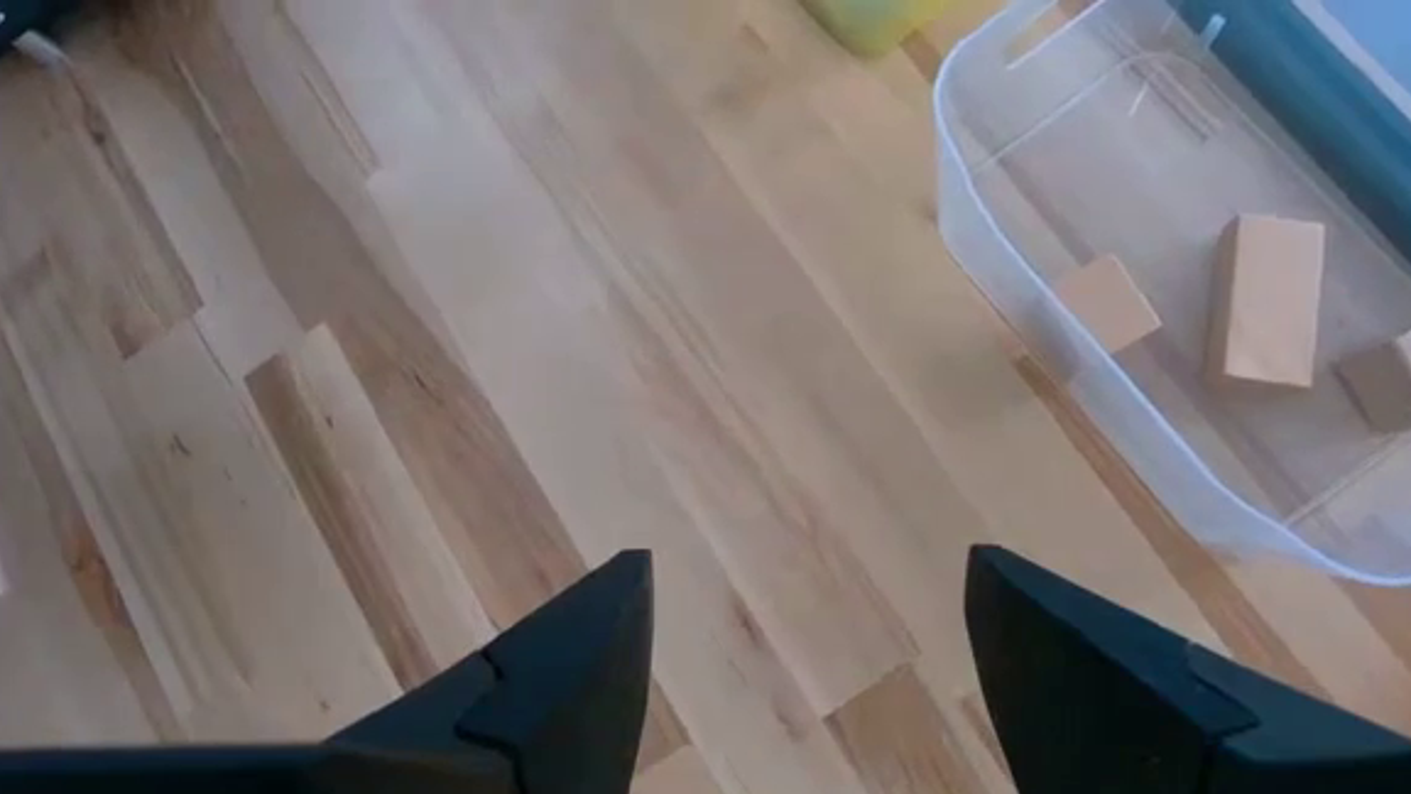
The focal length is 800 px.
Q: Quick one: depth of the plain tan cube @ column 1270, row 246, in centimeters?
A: 28.2 cm
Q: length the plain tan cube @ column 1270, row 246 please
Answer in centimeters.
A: 6.0 cm
